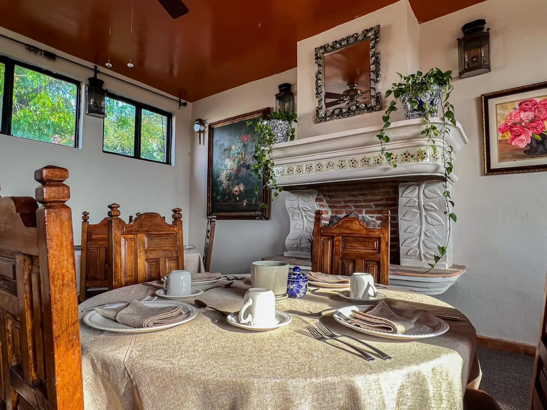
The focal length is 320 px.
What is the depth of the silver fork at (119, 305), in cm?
91.5
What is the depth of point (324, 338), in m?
0.663
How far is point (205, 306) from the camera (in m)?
0.902
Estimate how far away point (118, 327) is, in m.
0.739
